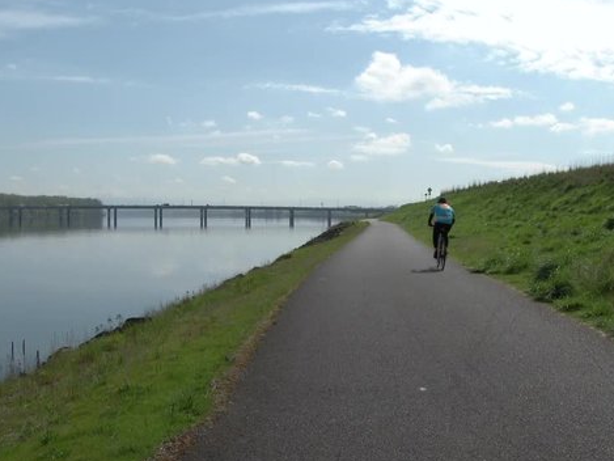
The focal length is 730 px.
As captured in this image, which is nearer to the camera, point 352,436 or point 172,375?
point 352,436

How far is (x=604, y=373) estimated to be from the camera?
730cm

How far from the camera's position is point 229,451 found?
5.53 metres

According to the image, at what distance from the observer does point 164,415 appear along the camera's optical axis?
21.9ft

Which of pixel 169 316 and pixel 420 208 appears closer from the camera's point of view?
pixel 169 316

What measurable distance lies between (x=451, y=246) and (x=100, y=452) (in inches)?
882

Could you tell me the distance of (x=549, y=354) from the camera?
8.33m

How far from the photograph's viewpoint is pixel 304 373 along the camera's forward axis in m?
7.88

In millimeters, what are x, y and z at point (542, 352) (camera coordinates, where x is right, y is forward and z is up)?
(2768, 8416, -1440)

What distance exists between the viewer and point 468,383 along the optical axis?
715cm

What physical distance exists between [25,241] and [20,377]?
7030cm

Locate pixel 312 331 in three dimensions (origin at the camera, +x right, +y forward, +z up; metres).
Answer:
(0.08, 10.39, -1.45)

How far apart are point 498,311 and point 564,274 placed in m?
2.35

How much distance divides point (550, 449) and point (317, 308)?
7721 mm

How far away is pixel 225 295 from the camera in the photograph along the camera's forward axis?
792 inches

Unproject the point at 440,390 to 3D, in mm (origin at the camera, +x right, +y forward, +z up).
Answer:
(1278, 6913, -1536)

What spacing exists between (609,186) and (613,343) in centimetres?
2422

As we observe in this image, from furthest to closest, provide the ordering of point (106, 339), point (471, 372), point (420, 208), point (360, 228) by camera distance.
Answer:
point (420, 208) > point (360, 228) > point (106, 339) > point (471, 372)

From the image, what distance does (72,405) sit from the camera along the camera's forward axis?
9.12 metres

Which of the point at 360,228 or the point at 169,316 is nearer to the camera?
the point at 169,316

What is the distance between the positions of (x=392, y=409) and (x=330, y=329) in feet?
13.8

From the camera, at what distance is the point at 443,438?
18.2 feet

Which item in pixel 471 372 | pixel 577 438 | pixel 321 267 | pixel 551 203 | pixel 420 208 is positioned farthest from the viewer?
pixel 420 208
